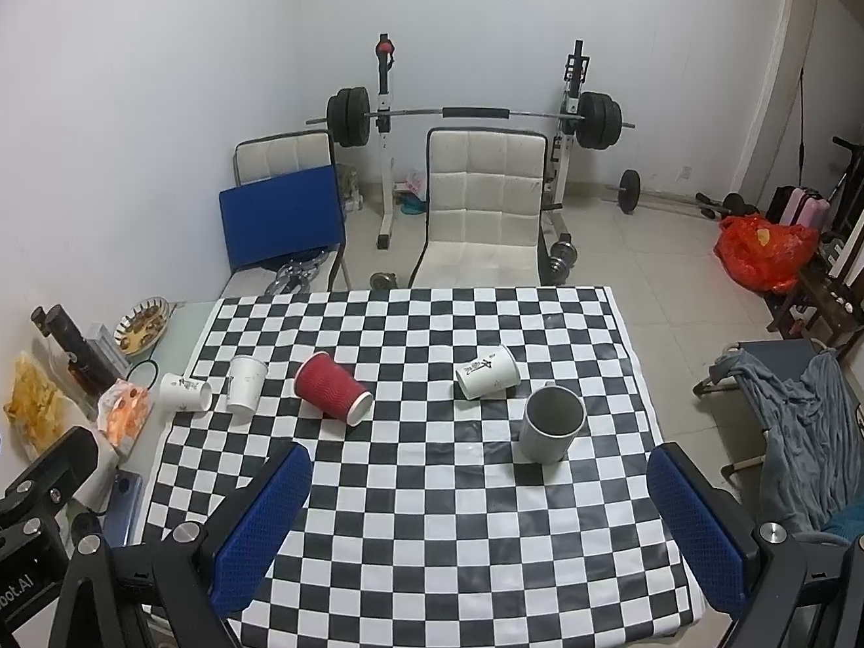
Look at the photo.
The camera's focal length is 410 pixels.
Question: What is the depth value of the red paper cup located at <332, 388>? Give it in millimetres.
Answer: The camera is separated from the red paper cup located at <332, 388> by 598 millimetres.

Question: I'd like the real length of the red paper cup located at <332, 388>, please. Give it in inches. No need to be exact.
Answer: Lengthwise, the red paper cup located at <332, 388> comes in at around 5 inches.

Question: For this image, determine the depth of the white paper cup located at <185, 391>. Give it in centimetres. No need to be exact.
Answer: The camera sees the white paper cup located at <185, 391> at a depth of 58 centimetres.

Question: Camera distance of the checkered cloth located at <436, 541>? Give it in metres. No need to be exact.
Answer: The checkered cloth located at <436, 541> has a depth from the camera of 0.51 metres.

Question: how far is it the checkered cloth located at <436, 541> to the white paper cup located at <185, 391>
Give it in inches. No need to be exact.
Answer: Measured in 3D, the distance from the checkered cloth located at <436, 541> to the white paper cup located at <185, 391> is 20 inches.

